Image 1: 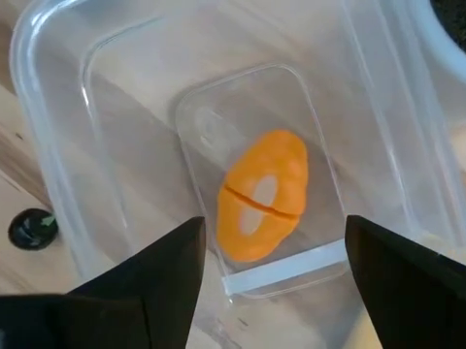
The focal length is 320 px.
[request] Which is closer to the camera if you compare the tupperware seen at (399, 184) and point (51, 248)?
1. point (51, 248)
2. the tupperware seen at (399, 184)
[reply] 2
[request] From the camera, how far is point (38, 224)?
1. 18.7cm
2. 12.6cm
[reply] 1
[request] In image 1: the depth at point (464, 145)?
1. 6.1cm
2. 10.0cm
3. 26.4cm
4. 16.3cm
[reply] 4
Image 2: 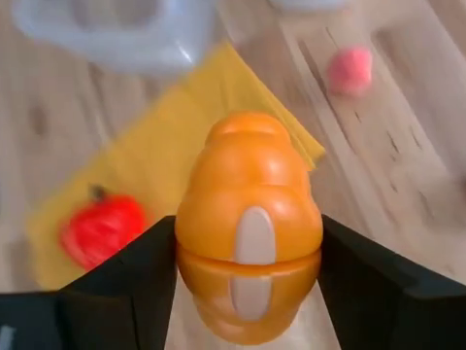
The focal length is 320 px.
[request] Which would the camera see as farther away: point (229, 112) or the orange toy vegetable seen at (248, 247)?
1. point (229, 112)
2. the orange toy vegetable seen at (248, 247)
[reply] 1
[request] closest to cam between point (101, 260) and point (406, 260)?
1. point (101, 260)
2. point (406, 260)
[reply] 2
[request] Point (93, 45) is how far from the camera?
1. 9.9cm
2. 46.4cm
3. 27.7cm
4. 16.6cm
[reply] 3
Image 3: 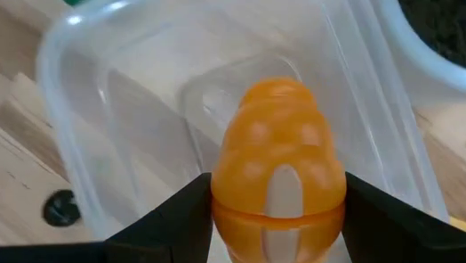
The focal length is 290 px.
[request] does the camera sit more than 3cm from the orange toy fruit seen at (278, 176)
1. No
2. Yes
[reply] 2
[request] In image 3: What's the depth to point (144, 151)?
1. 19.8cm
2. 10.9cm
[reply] 1
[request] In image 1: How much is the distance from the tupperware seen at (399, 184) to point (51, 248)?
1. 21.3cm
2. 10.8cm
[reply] 1
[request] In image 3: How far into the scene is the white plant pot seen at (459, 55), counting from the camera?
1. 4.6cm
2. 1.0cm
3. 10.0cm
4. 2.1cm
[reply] 3
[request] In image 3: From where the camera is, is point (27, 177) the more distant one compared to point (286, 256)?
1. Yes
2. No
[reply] 1
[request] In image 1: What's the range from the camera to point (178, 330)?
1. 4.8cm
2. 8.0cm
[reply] 2
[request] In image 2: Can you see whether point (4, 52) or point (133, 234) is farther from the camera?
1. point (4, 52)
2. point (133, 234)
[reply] 1
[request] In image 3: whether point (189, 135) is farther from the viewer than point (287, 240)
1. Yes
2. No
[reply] 1
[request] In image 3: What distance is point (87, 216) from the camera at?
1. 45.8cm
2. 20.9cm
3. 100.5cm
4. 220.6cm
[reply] 2
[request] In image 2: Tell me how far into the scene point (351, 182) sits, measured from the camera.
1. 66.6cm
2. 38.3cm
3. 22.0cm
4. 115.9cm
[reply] 3
